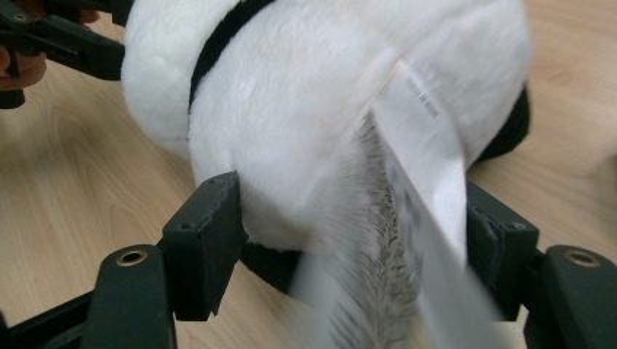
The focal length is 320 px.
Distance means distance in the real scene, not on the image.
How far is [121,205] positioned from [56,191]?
7.8cm

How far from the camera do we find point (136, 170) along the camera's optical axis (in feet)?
0.855

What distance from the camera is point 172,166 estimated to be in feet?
0.828

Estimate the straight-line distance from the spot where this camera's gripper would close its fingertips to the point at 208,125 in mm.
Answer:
57

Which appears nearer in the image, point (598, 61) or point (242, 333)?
point (242, 333)

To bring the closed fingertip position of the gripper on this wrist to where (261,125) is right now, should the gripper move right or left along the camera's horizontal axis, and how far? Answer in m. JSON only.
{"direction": "left", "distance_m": 0.024}

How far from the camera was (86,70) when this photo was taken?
0.170m

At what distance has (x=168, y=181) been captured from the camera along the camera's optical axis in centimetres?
24.6

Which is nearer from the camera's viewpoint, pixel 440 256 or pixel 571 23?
pixel 440 256

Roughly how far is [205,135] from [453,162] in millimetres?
92

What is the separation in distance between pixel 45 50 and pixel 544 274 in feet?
0.735

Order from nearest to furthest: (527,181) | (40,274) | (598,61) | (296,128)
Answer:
1. (296,128)
2. (527,181)
3. (598,61)
4. (40,274)

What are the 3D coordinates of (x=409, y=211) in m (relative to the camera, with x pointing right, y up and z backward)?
(0.022, -0.008, -0.069)

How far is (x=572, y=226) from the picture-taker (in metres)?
0.165

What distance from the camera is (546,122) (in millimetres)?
196

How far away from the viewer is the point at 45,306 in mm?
220

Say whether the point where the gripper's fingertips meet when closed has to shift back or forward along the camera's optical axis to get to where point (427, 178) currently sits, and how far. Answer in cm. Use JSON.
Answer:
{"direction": "back", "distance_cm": 3.8}

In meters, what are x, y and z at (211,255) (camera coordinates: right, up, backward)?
(-0.022, -0.019, -0.073)

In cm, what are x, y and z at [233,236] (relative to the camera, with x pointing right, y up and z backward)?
(-2.1, -1.7, -8.9)

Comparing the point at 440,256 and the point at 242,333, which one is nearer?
the point at 440,256

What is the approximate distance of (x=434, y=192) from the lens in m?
0.074

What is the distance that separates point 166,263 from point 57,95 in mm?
385

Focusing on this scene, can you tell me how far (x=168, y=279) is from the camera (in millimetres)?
64

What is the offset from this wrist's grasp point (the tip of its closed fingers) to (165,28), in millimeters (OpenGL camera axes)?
(-71, 73, -25)

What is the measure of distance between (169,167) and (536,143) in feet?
0.846

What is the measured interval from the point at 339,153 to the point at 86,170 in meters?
0.273

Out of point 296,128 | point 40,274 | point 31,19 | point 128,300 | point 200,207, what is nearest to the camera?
point 128,300
